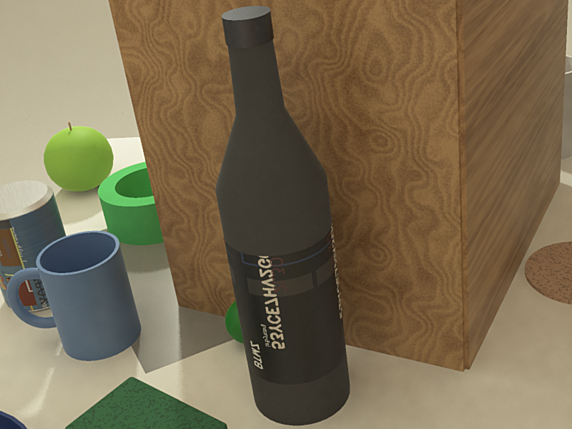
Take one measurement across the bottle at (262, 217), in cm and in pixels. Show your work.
Real size ≈ 7.4 cm
Edges: (221, 225), (330, 206)
Size in the image = sqrt((330 - 221)^2 + (225 - 206)^2) = 111 px
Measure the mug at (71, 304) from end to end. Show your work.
Real size ≈ 10.8 cm
Edges: (55, 241), (87, 360)
Size in the image = sqrt((87 - 55)^2 + (360 - 241)^2) = 123 px
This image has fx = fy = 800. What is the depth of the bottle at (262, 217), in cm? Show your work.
Depth = focal length * real size / size in the image = 800 * 7.4 / 111 = 53.3 cm
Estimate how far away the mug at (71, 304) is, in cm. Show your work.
Depth = focal length * real size / size in the image = 800 * 10.8 / 123 = 70.2 cm
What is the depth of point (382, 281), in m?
0.623
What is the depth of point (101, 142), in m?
0.978
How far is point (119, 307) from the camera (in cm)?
69.1
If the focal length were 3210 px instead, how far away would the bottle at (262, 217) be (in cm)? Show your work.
Depth = focal length * real size / size in the image = 3210 * 7.4 / 111 = 214.0 cm
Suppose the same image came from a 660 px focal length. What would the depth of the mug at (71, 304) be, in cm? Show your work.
Depth = focal length * real size / size in the image = 660 * 10.8 / 123 = 58.0 cm
